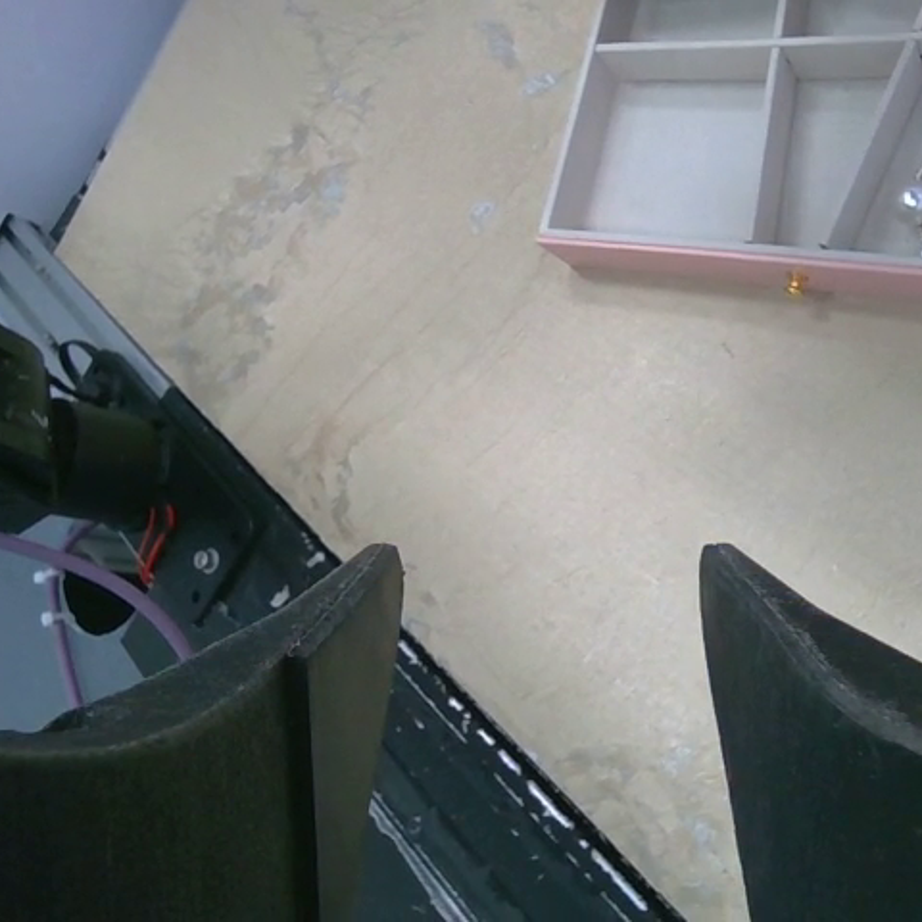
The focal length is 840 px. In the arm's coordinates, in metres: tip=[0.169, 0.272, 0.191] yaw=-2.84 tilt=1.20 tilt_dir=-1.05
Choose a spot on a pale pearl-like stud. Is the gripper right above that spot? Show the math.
Pale pearl-like stud: pixel (917, 200)
Spot straight below the gripper: (796, 622)
Offset right in the picture: about 0.057 m
Offset up in the picture: about 0.144 m
Picture right, in the arm's axes = (cos(yaw), sin(yaw)) = (cos(-2.84), sin(-2.84)) = (-0.955, -0.297)
Picture up, in the arm's axes = (-sin(yaw), cos(yaw)) = (0.297, -0.955)
Move = offset right * picture right + offset up * picture up = 0.057 * (-0.955, -0.297) + 0.144 * (0.297, -0.955) = (-0.012, -0.154) m
Goal = tip + move = (0.169, 0.272) + (-0.012, -0.154) = (0.157, 0.118) m
Length of the move = sqrt((-0.012)^2 + (-0.154)^2) = 0.154 m
Lined up (within 0.02 m)? 0.154 >= 0.02, so no
